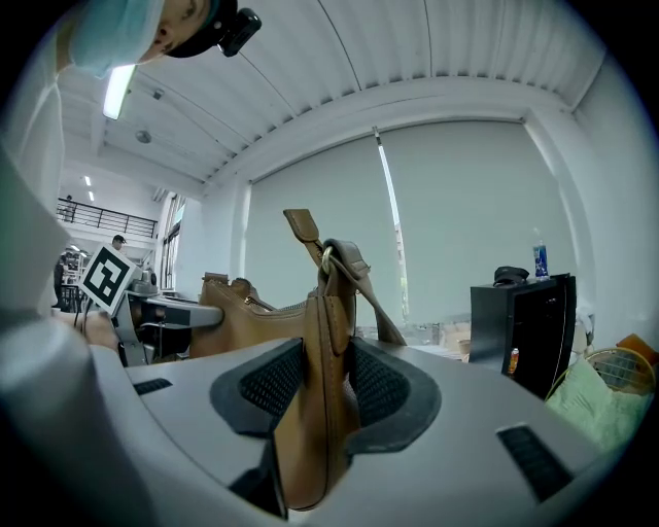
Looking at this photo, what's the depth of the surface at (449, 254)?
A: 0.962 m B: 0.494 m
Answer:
A
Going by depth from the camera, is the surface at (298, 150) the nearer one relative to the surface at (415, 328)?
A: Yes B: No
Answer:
B
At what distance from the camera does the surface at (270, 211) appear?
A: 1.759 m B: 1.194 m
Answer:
A
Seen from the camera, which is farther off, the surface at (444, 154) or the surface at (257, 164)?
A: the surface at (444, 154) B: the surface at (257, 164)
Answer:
B
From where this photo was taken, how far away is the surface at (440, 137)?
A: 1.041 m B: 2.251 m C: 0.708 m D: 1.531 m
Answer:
A
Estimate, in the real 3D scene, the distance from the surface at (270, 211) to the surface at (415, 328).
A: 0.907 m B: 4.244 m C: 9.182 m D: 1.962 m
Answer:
D
